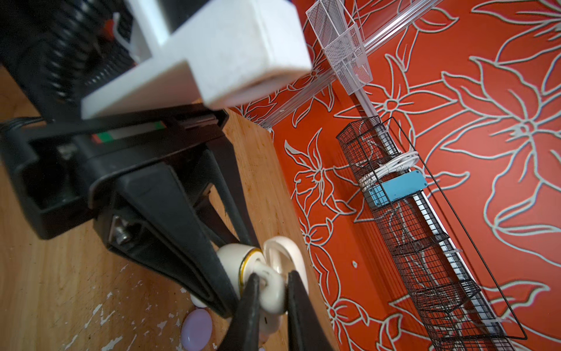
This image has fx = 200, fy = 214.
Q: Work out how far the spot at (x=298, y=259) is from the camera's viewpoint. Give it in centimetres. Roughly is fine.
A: Around 11 centimetres.
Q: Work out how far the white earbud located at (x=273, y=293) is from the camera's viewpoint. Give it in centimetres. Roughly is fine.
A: Around 9 centimetres.
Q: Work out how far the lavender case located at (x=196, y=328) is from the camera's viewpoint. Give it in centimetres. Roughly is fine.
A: Around 30 centimetres.
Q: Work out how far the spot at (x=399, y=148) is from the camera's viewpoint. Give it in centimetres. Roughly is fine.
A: Around 63 centimetres.
